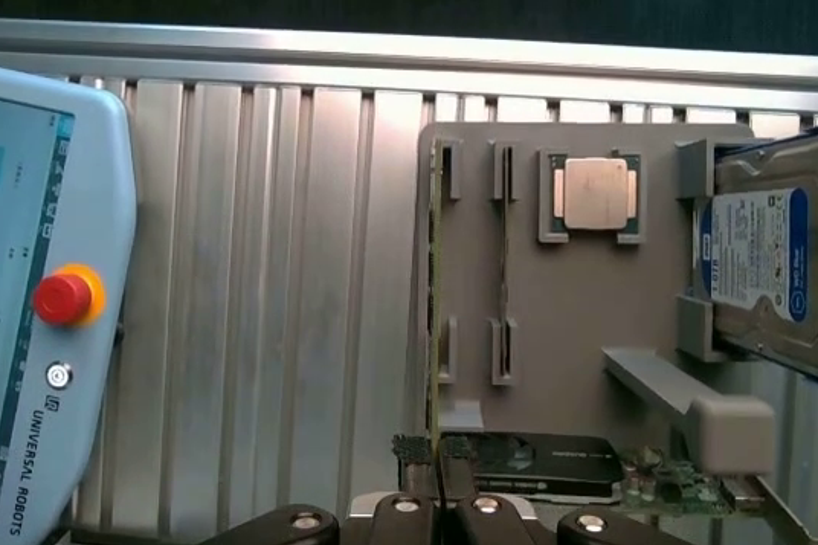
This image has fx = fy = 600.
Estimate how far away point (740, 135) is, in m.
0.37
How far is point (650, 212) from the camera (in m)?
0.37
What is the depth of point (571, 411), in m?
0.37
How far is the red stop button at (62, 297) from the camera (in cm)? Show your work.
Real span ≈ 2.9 cm
Edge pixels: (62, 274), (62, 324)
Apparent span = 324 − 274 = 50 px
Distance = focal length × real span / apparent span = 600 × 2.9 / 50 = 34.8 cm
